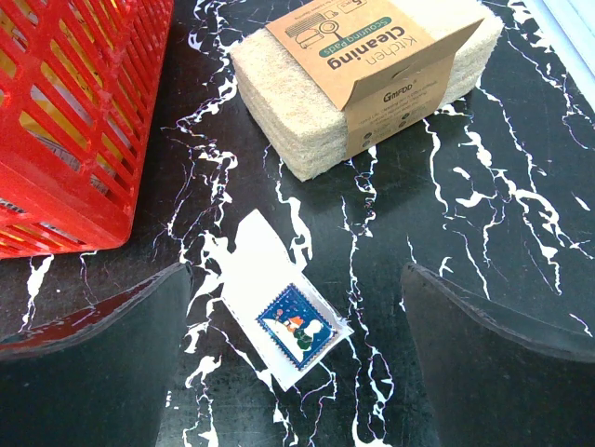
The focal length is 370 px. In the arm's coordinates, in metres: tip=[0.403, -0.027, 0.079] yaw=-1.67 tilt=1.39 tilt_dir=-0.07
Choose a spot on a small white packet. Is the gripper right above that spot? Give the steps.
Small white packet: pixel (292, 326)
Where the gripper would land: (312, 313)
Gap right in the image ≈ -0.011 m
Gap up in the image ≈ -0.006 m
Image right, in the arm's axes = (cos(yaw), sin(yaw)) = (cos(-1.67), sin(-1.67)) = (-0.099, -0.995)
Image up, in the arm's axes = (-sin(yaw), cos(yaw)) = (0.995, -0.099)
Move = gap right * image right + gap up * image up = -0.011 * (-0.099, -0.995) + (-0.006) * (0.995, -0.099) = (-0.005, 0.012) m
Goal = tip + move = (0.403, -0.027) + (-0.005, 0.012) = (0.398, -0.015) m
Distance to move = sqrt((-0.005)^2 + 0.012^2) = 0.013 m
Lined up (within 0.02 m)? 0.013 < 0.02, so yes
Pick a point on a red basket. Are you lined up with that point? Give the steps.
Red basket: pixel (81, 60)
Where the gripper would land: (312, 313)
Gap right in the image ≈ -0.106 m
Gap up in the image ≈ 0.110 m
Image right, in the arm's axes = (cos(yaw), sin(yaw)) = (cos(-1.67), sin(-1.67)) = (-0.099, -0.995)
Image up, in the arm's axes = (-sin(yaw), cos(yaw)) = (0.995, -0.099)
Move = gap right * image right + gap up * image up = -0.106 * (-0.099, -0.995) + 0.110 * (0.995, -0.099) = (0.120, 0.095) m
Goal = tip + move = (0.403, -0.027) + (0.120, 0.095) = (0.523, 0.068) m
Distance to move = sqrt(0.120^2 + 0.095^2) = 0.153 m
Lined up (within 0.02 m)? 0.153 >= 0.02, so no
